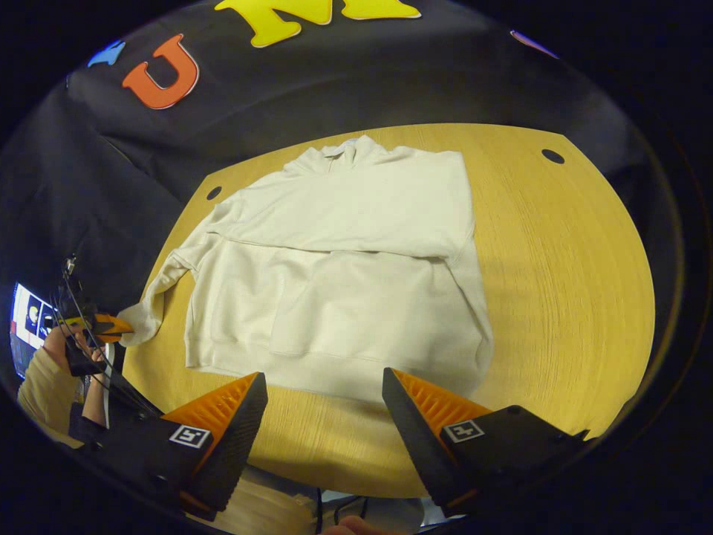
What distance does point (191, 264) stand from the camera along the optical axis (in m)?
0.384

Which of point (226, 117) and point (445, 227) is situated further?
point (226, 117)

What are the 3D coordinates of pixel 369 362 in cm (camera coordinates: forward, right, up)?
(24.0, 1.7, -11.7)

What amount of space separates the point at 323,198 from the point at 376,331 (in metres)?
0.267

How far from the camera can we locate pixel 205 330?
319mm

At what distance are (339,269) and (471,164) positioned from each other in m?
0.321

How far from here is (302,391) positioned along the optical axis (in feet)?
0.810

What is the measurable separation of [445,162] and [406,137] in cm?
16.6

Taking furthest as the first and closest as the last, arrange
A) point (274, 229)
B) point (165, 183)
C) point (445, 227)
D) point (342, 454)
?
point (165, 183), point (274, 229), point (445, 227), point (342, 454)

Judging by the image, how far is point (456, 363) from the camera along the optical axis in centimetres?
21.4

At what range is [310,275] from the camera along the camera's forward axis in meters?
0.302

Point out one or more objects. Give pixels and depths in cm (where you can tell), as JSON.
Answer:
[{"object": "cream sweatshirt", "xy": [337, 274], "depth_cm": 29.1}, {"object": "wooden table", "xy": [575, 282]}]

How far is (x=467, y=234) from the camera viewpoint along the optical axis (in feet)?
0.894

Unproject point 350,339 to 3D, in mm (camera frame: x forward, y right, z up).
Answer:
(258, -5, -91)

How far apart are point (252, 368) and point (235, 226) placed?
1.013 feet

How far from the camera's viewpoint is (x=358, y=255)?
296 millimetres

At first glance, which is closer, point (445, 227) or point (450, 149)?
point (445, 227)

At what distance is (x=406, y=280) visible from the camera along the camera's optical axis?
270 millimetres
